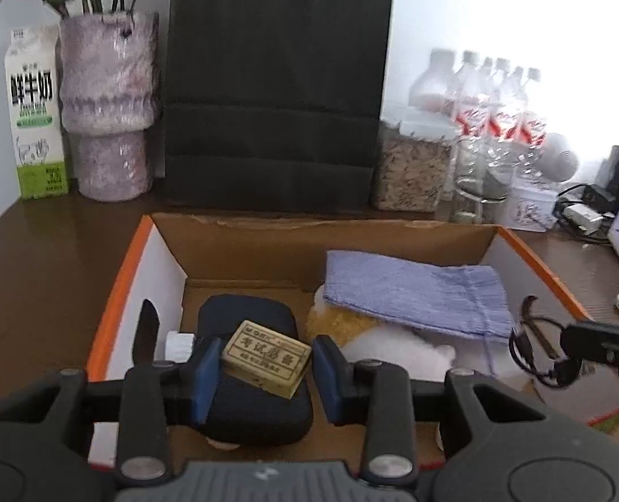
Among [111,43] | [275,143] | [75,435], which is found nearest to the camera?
[75,435]

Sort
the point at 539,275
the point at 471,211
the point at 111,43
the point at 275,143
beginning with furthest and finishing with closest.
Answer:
the point at 471,211 > the point at 275,143 > the point at 111,43 > the point at 539,275

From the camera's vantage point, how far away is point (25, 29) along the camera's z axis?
40.2 centimetres

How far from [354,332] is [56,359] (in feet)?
0.72

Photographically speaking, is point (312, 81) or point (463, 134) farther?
point (463, 134)

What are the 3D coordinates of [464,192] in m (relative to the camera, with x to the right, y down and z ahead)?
(0.206, -0.075, 0.528)

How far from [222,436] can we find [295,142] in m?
0.36

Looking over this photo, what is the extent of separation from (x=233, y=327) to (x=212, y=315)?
0.02 m

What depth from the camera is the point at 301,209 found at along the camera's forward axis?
1.735ft

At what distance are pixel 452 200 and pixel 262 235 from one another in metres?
0.31

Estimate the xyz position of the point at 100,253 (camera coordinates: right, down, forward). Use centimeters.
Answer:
(-21.6, 0.3, 39.9)

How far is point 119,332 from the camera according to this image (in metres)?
0.22

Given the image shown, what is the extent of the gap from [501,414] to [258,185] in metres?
0.45

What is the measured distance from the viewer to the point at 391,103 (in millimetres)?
585

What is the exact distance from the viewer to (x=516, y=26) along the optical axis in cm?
53.7

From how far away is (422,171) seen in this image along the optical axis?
530mm

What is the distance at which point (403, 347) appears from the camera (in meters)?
0.26

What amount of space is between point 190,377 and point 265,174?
42.3cm

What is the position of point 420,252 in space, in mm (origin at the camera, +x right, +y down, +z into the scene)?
(104, 1, 383)

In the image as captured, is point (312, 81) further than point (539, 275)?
Yes

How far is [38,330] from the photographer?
0.29 meters

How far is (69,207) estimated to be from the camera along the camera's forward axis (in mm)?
474

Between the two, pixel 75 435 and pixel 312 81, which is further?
pixel 312 81
